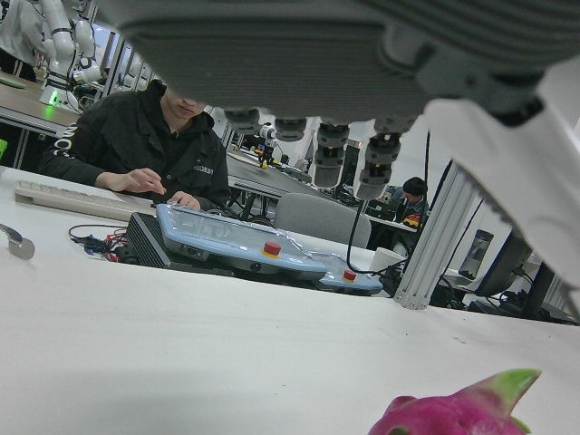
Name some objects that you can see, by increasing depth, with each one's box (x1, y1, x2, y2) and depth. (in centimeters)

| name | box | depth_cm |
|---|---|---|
| blue control panel | [157, 204, 327, 280] | 69.3 |
| white keyboard | [14, 180, 156, 222] | 96.3 |

